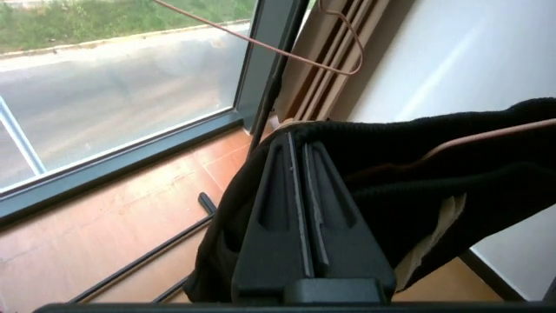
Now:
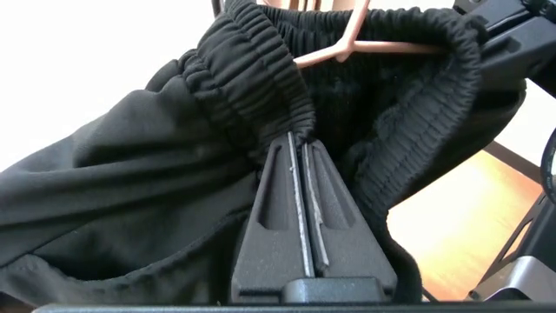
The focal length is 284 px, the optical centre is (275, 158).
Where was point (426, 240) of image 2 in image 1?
out of view
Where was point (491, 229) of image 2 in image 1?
out of view
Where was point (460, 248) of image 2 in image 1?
out of view
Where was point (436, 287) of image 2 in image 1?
out of view
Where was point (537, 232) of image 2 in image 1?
out of view
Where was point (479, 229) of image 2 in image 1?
out of view
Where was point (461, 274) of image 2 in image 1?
out of view
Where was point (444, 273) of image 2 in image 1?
out of view
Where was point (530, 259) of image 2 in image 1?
out of view
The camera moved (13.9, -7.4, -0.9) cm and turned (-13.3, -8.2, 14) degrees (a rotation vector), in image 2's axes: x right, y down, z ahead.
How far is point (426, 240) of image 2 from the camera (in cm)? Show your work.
Match in image 1: out of view, so can't triangulate
Depth by eye: about 123.2 cm
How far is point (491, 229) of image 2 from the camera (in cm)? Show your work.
Match in image 1: out of view, so can't triangulate
Depth by eye: about 126.0 cm
